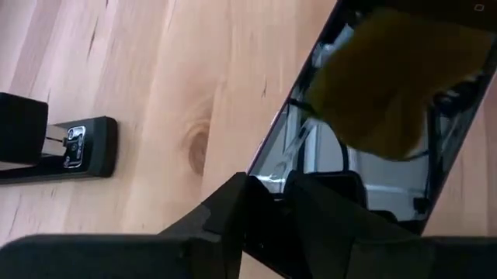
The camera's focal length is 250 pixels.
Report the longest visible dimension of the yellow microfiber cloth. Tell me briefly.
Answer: Best guess, 65mm.
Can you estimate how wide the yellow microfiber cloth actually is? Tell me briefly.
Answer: Just about 43mm.
